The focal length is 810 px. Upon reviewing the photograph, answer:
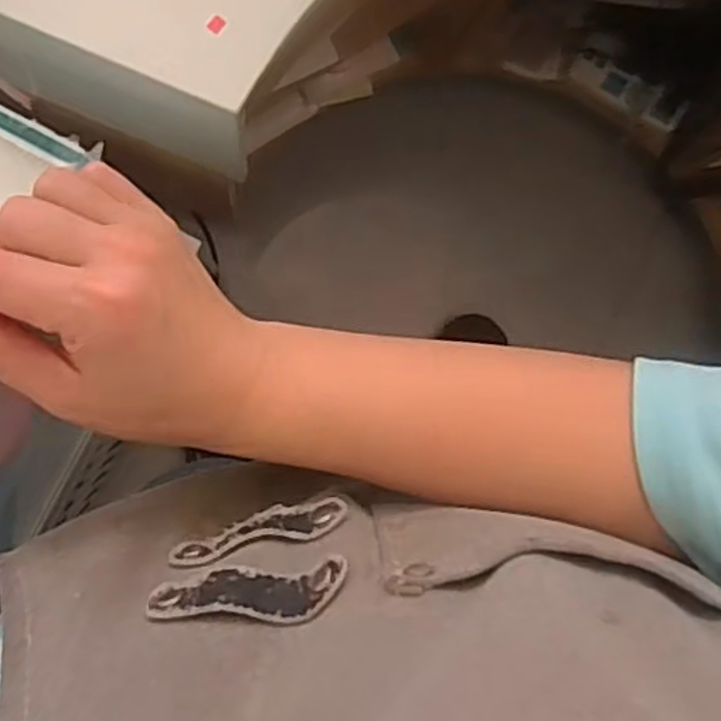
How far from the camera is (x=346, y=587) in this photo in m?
0.266

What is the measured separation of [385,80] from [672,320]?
67.2 centimetres

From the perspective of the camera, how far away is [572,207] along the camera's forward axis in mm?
1424

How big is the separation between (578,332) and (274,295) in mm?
533

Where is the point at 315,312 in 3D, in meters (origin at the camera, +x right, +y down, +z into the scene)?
(-0.088, -0.093, 1.504)

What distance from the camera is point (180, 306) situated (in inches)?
11.10

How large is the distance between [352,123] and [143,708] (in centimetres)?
124.4

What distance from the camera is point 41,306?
0.260 m

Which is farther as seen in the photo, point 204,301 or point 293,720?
point 204,301

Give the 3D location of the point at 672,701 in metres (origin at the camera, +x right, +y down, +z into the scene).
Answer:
(0.067, 0.073, 0.209)

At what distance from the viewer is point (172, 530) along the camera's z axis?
31.3 cm

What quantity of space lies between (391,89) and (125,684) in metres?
1.237

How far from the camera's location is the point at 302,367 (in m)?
0.309

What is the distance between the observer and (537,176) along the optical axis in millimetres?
1409

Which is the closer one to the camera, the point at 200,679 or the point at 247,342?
the point at 200,679

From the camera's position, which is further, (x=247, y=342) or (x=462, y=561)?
(x=247, y=342)

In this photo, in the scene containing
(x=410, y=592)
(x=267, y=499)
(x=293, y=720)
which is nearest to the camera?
(x=293, y=720)

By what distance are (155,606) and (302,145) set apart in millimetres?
1204

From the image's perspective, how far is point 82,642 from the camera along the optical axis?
0.253m

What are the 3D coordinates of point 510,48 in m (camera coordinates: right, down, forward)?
(0.225, -0.473, 1.215)

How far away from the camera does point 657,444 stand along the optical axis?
299mm

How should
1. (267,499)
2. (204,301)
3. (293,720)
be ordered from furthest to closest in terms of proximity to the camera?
(267,499), (204,301), (293,720)

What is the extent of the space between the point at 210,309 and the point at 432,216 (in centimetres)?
120.0
